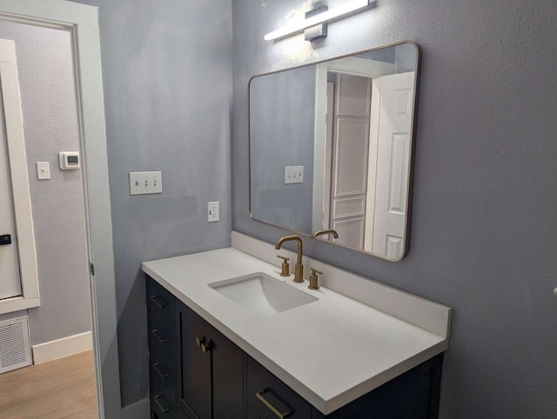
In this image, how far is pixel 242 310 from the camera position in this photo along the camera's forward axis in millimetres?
1423

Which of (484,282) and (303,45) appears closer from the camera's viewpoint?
(484,282)

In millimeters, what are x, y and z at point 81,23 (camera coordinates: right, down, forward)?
(-833, -788, 1695)

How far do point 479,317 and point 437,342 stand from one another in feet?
0.48

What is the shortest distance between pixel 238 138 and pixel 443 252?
127 centimetres

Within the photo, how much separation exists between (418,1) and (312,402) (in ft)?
3.96

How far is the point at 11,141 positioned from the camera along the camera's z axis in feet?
7.92

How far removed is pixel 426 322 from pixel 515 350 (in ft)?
0.86

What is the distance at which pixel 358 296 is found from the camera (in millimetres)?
1525

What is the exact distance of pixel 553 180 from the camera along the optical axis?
996mm

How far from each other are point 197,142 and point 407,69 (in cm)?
116

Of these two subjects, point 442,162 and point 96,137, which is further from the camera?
point 96,137

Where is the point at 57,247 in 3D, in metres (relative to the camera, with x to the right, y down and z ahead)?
(-1.49, 0.25, 2.70)

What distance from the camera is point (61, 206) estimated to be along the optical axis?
8.77 ft

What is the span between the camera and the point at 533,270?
1057 millimetres

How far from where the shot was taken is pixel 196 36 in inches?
79.1

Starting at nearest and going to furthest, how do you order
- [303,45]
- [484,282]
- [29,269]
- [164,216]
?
[484,282], [303,45], [164,216], [29,269]

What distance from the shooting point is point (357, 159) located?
60.1 inches

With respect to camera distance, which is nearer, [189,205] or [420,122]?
[420,122]

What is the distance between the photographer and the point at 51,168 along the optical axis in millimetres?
2604

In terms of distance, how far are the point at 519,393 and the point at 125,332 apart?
1.69m

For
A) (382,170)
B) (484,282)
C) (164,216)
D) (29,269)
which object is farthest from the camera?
(29,269)

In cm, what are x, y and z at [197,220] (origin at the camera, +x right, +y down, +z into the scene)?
(-43, 6, 215)
